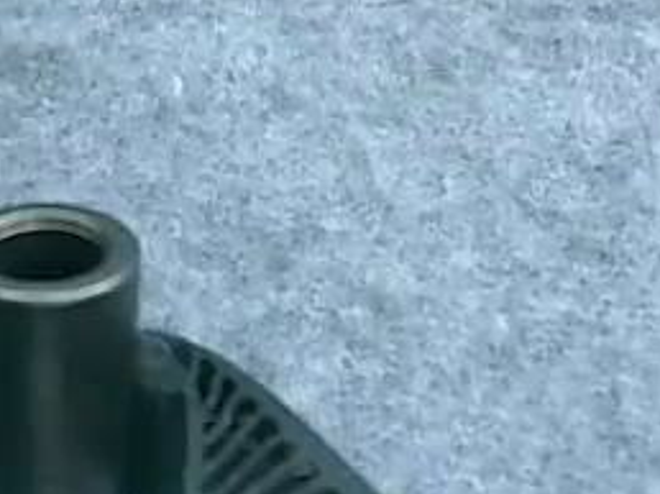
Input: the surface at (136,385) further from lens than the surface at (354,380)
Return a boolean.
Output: False
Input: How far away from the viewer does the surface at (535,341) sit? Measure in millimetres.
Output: 177 millimeters.
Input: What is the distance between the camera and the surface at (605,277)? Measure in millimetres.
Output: 181 millimeters.
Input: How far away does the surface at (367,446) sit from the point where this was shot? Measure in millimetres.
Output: 171 millimeters.
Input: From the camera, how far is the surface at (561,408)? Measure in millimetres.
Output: 175 millimeters.
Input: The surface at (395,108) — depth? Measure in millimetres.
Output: 186 millimeters.
